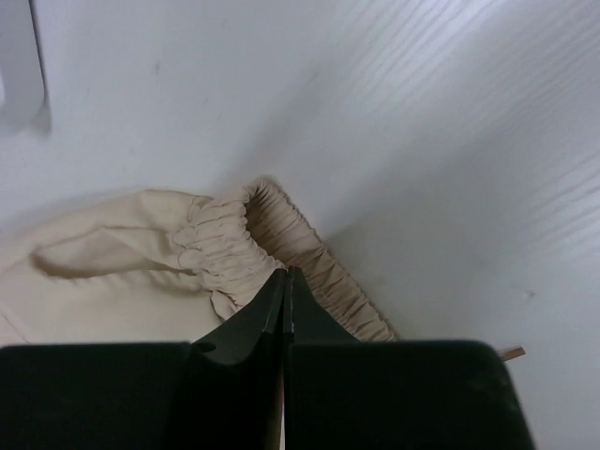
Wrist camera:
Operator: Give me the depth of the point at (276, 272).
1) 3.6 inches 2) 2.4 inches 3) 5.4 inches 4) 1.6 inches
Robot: 3) 5.4 inches
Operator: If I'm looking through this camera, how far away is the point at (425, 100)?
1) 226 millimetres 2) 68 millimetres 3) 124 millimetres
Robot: 3) 124 millimetres
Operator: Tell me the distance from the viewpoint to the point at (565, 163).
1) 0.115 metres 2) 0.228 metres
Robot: 1) 0.115 metres
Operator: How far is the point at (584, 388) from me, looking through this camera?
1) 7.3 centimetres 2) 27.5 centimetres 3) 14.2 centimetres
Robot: 3) 14.2 centimetres
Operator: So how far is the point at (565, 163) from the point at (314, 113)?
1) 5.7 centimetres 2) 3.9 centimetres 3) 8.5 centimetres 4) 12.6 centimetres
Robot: 3) 8.5 centimetres
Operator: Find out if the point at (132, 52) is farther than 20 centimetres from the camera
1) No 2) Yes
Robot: 1) No
